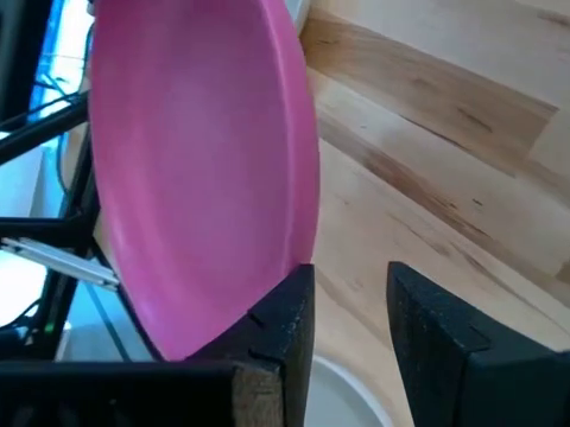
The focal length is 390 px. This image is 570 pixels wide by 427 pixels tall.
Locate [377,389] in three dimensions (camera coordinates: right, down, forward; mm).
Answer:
(66, 127, 270)

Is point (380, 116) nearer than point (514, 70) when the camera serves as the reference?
No

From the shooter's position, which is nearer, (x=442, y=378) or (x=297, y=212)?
(x=442, y=378)

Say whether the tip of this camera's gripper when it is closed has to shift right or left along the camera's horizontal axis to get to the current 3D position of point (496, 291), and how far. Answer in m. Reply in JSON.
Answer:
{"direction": "right", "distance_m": 0.107}

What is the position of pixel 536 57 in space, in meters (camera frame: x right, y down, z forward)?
(0.143, -0.089, 0.207)

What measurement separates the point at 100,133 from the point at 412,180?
0.650ft

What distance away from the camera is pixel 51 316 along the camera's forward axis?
66.8 centimetres

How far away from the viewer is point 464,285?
231mm

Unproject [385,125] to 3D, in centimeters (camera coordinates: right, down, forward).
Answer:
(7.3, -6.4, 27.2)

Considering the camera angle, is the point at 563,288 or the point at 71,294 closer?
the point at 563,288

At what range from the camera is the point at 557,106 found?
0.656ft

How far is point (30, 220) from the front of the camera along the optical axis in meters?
0.549

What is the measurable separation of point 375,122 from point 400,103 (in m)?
0.022

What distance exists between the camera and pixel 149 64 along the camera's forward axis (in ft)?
0.706

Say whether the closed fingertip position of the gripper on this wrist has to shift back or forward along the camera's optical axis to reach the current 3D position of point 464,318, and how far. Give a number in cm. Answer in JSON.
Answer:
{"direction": "back", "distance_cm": 3.9}

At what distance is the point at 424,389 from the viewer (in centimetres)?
7.5

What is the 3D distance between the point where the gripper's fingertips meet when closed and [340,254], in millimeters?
189

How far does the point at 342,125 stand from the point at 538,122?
13.5cm

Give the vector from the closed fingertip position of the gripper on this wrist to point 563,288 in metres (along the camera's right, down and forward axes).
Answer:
(0.132, 0.022, 0.087)

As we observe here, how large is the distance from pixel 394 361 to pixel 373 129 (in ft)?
0.544

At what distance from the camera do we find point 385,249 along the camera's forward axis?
269 millimetres

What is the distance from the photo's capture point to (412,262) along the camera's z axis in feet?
0.836

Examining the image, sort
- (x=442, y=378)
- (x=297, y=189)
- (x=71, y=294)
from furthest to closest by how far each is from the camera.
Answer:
(x=71, y=294)
(x=297, y=189)
(x=442, y=378)

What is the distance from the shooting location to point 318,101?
0.315 metres

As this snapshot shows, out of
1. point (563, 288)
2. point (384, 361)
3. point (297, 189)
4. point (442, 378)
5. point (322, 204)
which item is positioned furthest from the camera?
point (322, 204)

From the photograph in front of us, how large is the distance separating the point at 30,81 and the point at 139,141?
702mm

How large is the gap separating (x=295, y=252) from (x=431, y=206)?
0.162 m
